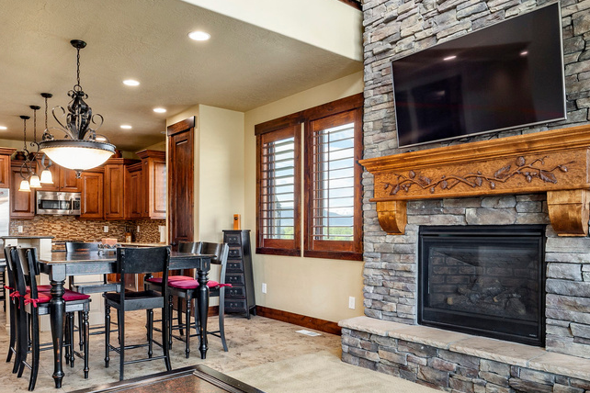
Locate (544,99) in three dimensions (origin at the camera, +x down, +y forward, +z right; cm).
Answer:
(-61, 320, 158)

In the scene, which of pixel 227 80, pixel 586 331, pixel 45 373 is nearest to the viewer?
pixel 586 331

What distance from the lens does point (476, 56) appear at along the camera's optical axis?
139 inches

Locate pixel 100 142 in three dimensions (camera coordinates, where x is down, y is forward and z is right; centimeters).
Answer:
(-39, 346, -145)

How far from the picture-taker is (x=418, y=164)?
12.3 feet

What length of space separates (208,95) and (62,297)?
3.07 m

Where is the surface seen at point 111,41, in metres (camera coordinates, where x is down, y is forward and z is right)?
(-1.28, 3.95, -1.53)

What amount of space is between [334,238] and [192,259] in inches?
65.1

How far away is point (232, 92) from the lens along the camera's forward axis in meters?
5.49

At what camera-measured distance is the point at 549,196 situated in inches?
120

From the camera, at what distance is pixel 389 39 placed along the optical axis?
4267 millimetres

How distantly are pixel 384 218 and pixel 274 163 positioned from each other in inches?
85.1

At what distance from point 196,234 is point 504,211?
3634 millimetres

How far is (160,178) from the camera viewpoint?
809cm

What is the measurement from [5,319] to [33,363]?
2.93 metres

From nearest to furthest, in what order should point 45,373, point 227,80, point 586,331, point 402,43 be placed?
point 586,331
point 45,373
point 402,43
point 227,80

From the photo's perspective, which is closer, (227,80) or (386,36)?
(386,36)

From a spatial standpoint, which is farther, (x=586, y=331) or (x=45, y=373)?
(x=45, y=373)

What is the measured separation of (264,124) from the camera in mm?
6000

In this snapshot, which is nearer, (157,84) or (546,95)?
(546,95)

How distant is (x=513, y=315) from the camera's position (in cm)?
340

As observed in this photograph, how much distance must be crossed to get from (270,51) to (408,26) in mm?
1174

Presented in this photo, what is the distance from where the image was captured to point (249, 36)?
3.95 metres
